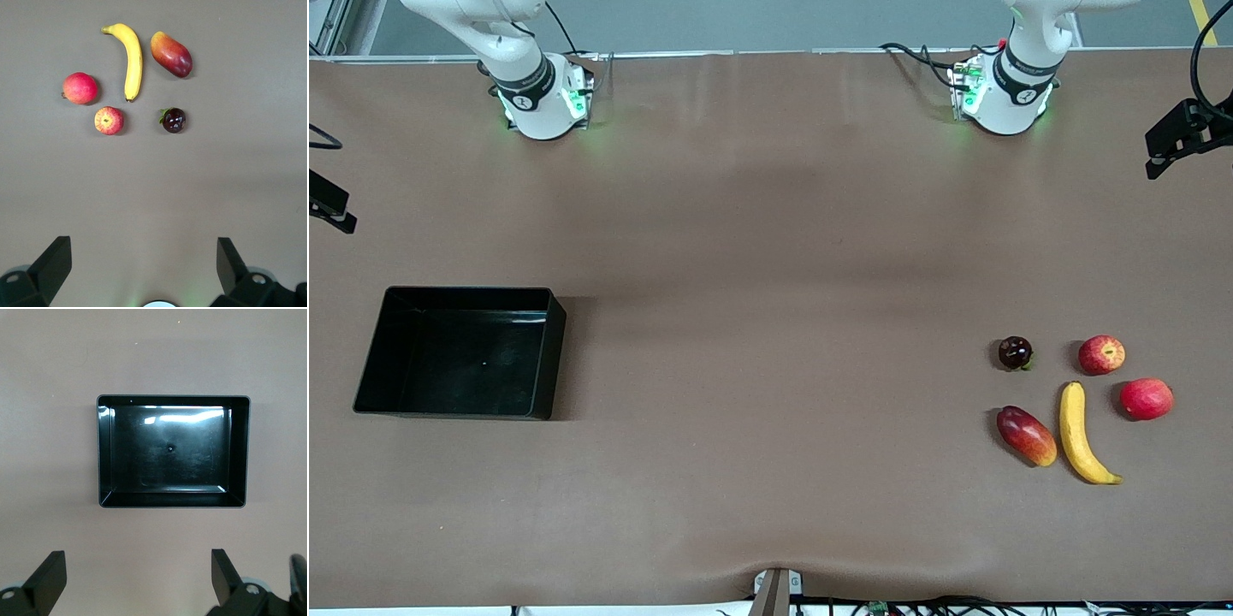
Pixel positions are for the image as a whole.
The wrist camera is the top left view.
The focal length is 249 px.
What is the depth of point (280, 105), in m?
0.62
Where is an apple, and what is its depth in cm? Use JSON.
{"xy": [108, 121], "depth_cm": 58.7}
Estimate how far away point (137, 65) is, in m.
0.59
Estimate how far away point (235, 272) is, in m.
0.12
